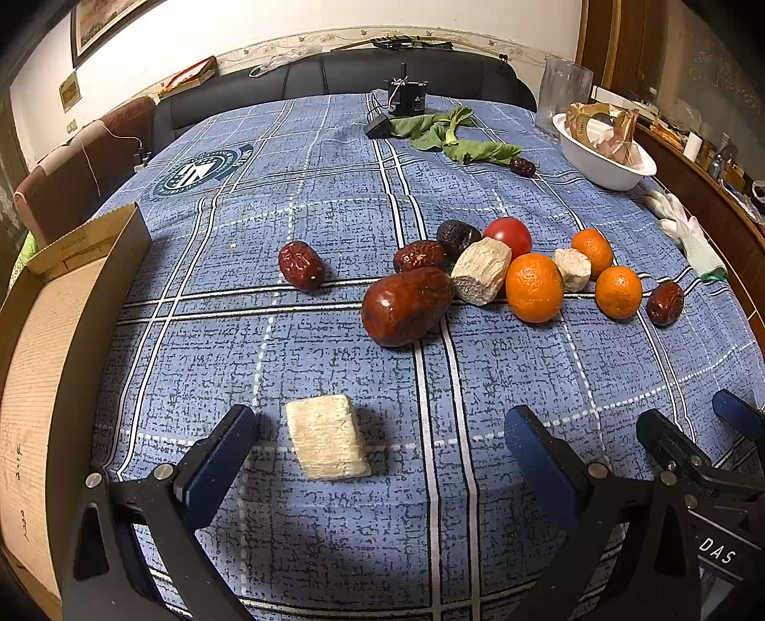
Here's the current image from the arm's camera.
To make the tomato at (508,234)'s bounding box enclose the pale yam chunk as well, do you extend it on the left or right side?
Left
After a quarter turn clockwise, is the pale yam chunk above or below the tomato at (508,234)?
Above
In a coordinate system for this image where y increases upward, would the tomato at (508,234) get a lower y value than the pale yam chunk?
No
